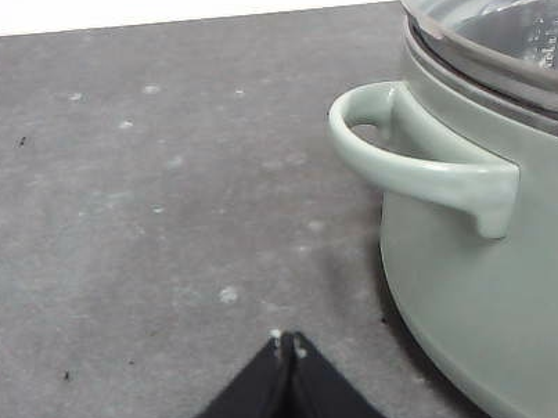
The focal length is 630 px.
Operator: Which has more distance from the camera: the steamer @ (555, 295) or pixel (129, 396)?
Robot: Pixel (129, 396), I'd say.
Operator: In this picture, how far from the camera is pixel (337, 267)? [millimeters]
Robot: About 335 millimeters from the camera.
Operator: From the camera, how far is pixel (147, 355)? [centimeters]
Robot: Pixel (147, 355) sits about 28.8 centimeters away.
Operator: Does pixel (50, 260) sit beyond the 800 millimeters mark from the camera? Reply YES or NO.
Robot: NO
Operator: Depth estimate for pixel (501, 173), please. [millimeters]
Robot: I'd say 175 millimeters.
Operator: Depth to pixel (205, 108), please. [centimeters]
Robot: It's roughly 52.1 centimeters from the lens.
